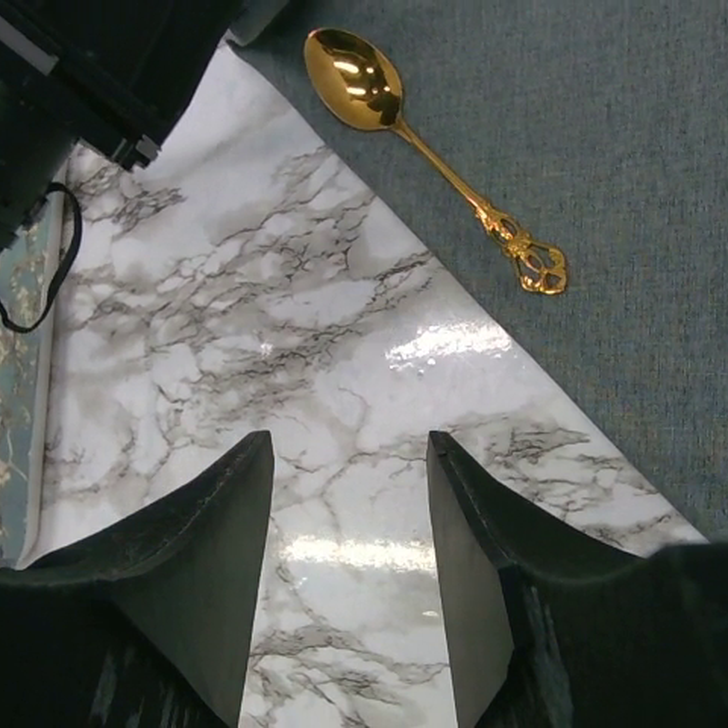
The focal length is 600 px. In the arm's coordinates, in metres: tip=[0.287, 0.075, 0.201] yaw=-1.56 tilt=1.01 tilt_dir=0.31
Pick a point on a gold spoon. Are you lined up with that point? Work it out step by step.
Gold spoon: at (357, 82)
Where the gripper would land, going straight down: (513, 426)
Error right in the picture: about -0.075 m
Error up in the picture: about 0.194 m
Picture right, in the arm's axes = (cos(yaw), sin(yaw)) = (cos(-1.56), sin(-1.56)) = (0.011, -1.000)
Picture up, in the arm's axes = (-sin(yaw), cos(yaw)) = (1.000, 0.011)
Move = error right * picture right + error up * picture up = -0.075 * (0.011, -1.000) + 0.194 * (1.000, 0.011) = (0.193, 0.077) m
Target = tip + move = (0.287, 0.075) + (0.193, 0.077) = (0.480, 0.152) m
Distance to move = sqrt(0.193^2 + 0.077^2) = 0.208 m
Lined up (within 0.02 m)? 0.208 >= 0.02, so no
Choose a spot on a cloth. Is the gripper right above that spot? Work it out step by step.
Cloth: at (666, 140)
Where the gripper would land, going straight down: (513, 426)
Error right in the picture: about 0.080 m
Error up in the picture: about 0.138 m
Picture right, in the arm's axes = (cos(yaw), sin(yaw)) = (cos(-1.56), sin(-1.56)) = (0.011, -1.000)
Picture up, in the arm's axes = (-sin(yaw), cos(yaw)) = (1.000, 0.011)
Move = error right * picture right + error up * picture up = 0.080 * (0.011, -1.000) + 0.138 * (1.000, 0.011) = (0.139, -0.078) m
Target = tip + move = (0.287, 0.075) + (0.139, -0.078) = (0.426, -0.003) m
Distance to move = sqrt(0.139^2 + (-0.078)^2) = 0.159 m
Lined up (within 0.02 m)? 0.159 >= 0.02, so no
